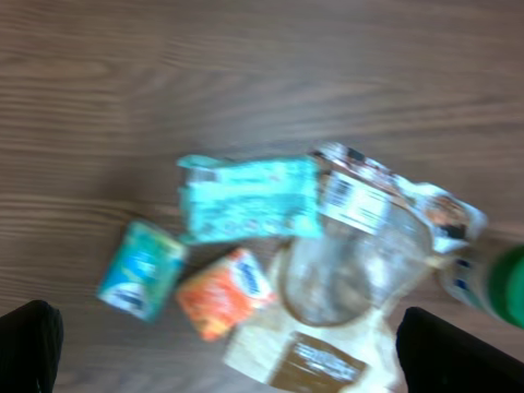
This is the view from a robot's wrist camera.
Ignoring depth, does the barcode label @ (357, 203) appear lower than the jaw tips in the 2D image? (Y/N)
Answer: N.
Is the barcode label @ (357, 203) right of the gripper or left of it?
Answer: The answer is right.
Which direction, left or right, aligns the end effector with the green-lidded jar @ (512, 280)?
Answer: Right, as far as I can tell.
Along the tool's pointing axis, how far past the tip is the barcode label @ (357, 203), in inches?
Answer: 7.7 inches in the pointing direction.
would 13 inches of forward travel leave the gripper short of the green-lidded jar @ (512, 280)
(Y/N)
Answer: N
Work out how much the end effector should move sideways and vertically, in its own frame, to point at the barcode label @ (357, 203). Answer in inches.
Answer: In the tool frame, pointing the fingers straight at the barcode label @ (357, 203) calls for a shift of 4.4 inches to the right and 2.5 inches down.
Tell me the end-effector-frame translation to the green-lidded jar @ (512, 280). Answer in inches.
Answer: Shift 8.3 inches to the right, 3.8 inches down and 5.3 inches forward.
